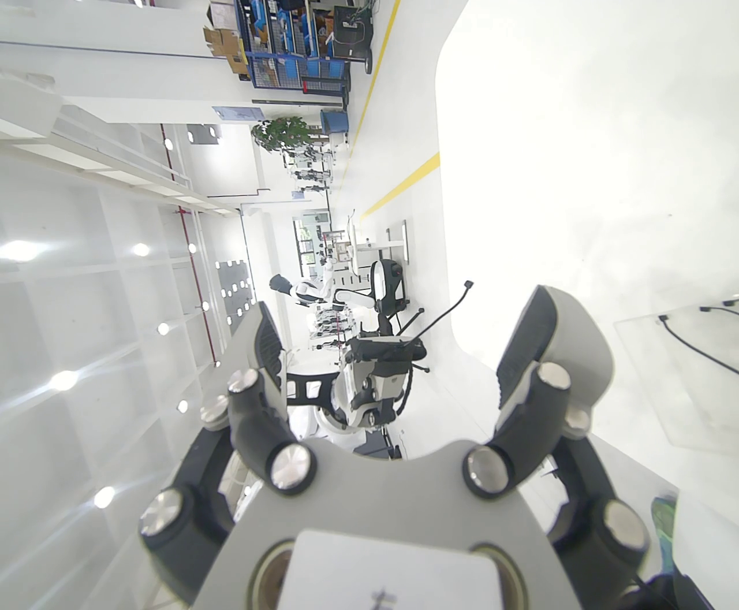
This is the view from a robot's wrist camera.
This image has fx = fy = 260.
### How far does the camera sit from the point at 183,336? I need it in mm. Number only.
5249

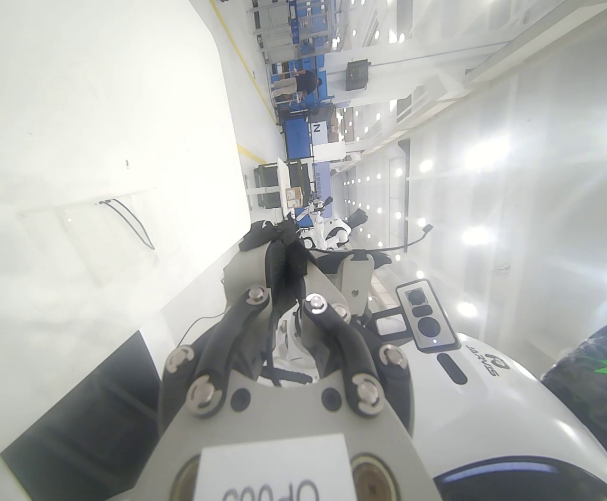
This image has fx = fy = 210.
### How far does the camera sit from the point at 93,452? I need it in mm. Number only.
491

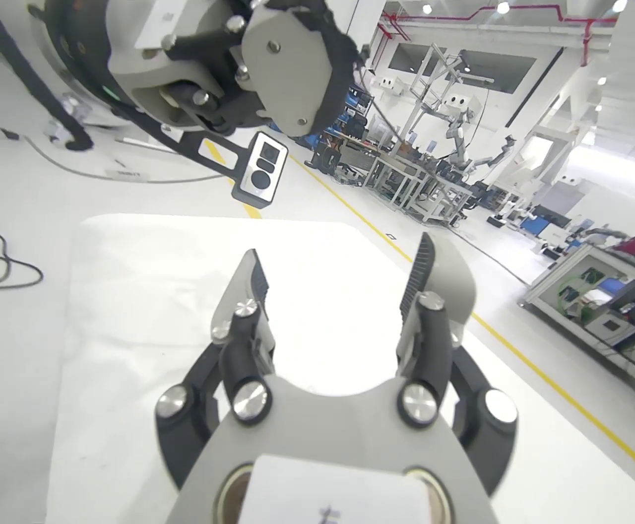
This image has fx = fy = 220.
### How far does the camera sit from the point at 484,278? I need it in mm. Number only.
2881

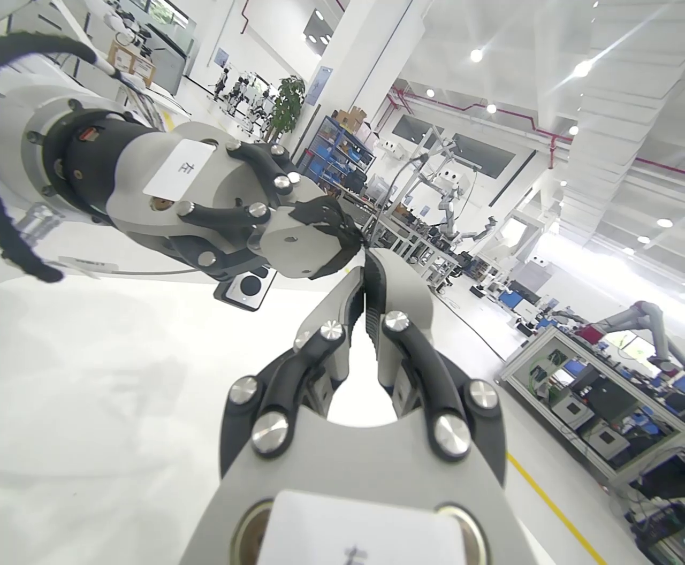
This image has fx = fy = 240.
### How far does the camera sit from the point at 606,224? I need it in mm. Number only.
5152

